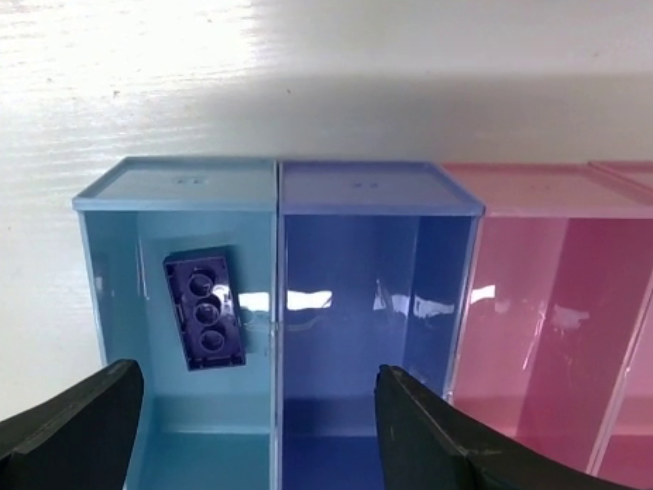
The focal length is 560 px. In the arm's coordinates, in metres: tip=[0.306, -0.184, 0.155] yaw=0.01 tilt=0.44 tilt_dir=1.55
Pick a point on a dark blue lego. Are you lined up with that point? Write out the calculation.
Dark blue lego: pixel (206, 304)
Spot straight below the gripper: (258, 226)
Gap right in the image ≈ -0.026 m
Gap up in the image ≈ -0.038 m
Image right, in the arm's axes = (cos(yaw), sin(yaw)) = (cos(0.01), sin(0.01)) = (1.000, 0.010)
Image up, in the arm's axes = (-sin(yaw), cos(yaw)) = (-0.010, 1.000)
Move = gap right · image right + gap up · image up = -0.026 · (1.000, 0.010) + (-0.038) · (-0.010, 1.000) = (-0.026, -0.038) m
New position = tip + move = (0.306, -0.184) + (-0.026, -0.038) = (0.280, -0.222) m
Length of the move = √((-0.026)² + (-0.038)²) = 0.046 m
Lined up (within 0.02 m)? 0.046 ≥ 0.02, so no
